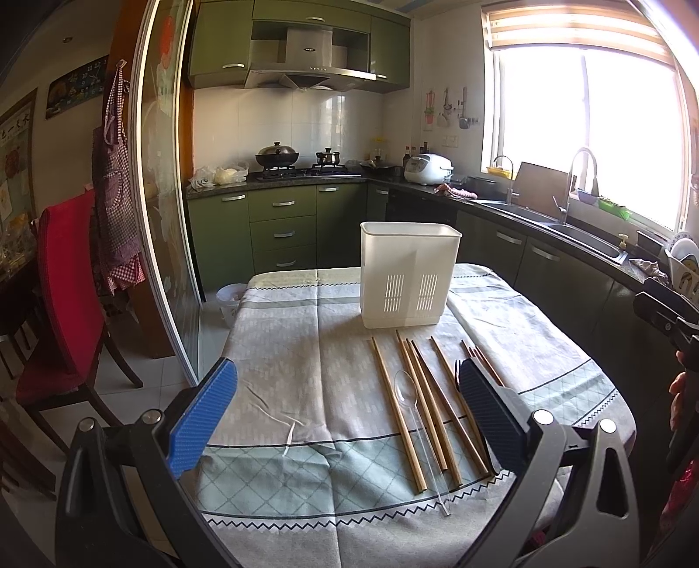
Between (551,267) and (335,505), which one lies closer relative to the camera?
(335,505)

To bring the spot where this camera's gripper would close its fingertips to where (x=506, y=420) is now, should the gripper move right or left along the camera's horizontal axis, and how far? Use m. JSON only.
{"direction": "right", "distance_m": 0.052}

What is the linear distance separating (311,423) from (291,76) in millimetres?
2104

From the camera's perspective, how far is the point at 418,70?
1666 mm

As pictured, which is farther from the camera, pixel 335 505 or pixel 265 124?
pixel 265 124

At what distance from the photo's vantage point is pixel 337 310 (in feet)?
1.535

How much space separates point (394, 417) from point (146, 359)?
5.080ft

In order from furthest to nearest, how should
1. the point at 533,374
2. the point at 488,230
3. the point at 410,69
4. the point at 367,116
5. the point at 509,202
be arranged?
the point at 367,116
the point at 410,69
the point at 509,202
the point at 488,230
the point at 533,374

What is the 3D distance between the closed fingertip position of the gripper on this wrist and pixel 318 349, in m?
0.257

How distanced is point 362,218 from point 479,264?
1080 mm

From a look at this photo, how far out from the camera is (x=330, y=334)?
0.410m

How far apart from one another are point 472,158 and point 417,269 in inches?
66.04

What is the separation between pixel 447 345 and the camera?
38.7 cm

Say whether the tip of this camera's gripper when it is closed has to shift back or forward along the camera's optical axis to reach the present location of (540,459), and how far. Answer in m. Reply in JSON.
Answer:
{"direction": "back", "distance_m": 0.085}

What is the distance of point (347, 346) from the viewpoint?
0.385 m

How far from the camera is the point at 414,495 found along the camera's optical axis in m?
0.189

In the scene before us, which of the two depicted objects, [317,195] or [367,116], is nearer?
[317,195]

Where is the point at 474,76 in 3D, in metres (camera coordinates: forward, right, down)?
(1.296, 0.893, -1.470)

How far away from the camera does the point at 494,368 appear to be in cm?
33.3

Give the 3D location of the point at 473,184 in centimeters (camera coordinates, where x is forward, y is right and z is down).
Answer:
(145.3, 78.1, -63.2)

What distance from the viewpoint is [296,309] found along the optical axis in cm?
46.9

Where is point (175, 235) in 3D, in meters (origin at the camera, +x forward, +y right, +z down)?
(1.163, -0.884, -0.259)

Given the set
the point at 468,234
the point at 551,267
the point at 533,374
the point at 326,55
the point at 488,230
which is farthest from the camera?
the point at 326,55

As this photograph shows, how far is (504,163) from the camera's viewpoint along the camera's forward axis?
4.711ft

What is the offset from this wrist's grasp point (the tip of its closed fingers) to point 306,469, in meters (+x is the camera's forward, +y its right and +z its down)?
(0.083, -0.039, 0.142)

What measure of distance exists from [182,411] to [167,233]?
1209 millimetres

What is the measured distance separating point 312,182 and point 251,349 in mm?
1561
